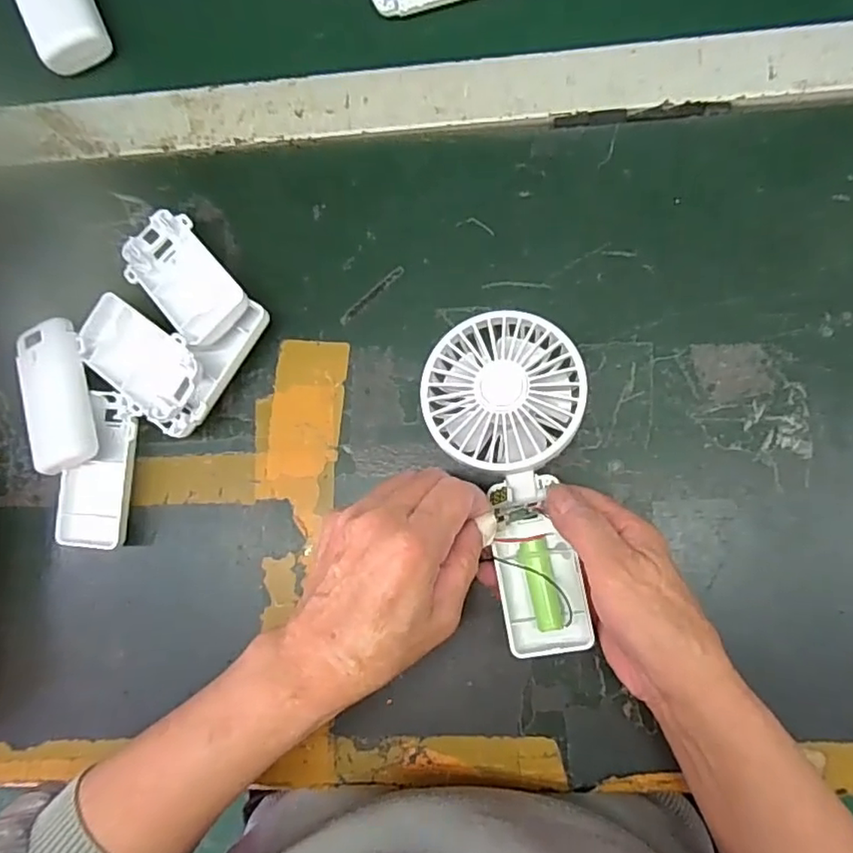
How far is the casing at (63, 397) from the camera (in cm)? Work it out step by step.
Edge pixels: (43, 322), (71, 469)
Real size ≈ 9.4 cm
Size in the image = √((71 − 43)² + (469 − 322)²) = 150 px
Focal length ≈ 600 px
Distance = focal length × real size / size in the image = 600 × 9.4 / 150 = 37.6 cm
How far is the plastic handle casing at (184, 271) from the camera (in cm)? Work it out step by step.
Edge pixels: (142, 229), (231, 329)
Real size ≈ 8.4 cm
Size in the image = √((231 − 142)² + (329 − 229)²) = 134 px
Distance = focal length × real size / size in the image = 600 × 8.4 / 134 = 37.6 cm
